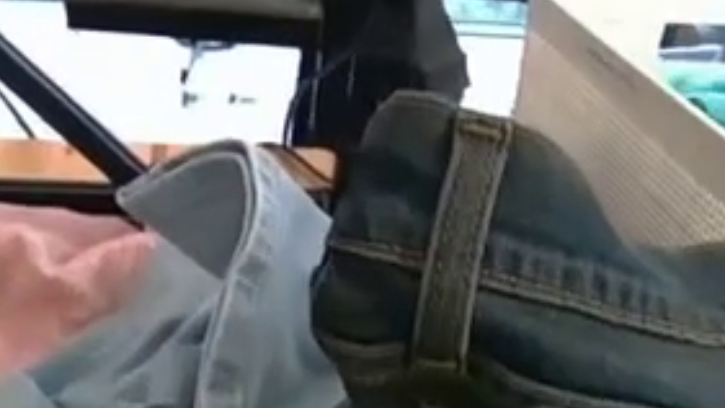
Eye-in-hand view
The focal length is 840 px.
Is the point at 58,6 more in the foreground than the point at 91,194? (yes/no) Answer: No
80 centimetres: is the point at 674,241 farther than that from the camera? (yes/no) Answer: No
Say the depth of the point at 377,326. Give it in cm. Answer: 19.2
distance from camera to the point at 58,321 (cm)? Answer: 48.9
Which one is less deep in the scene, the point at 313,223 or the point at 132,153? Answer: point at 313,223
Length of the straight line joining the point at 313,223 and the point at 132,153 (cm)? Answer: 28.7
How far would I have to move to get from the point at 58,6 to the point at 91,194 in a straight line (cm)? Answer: 47.2
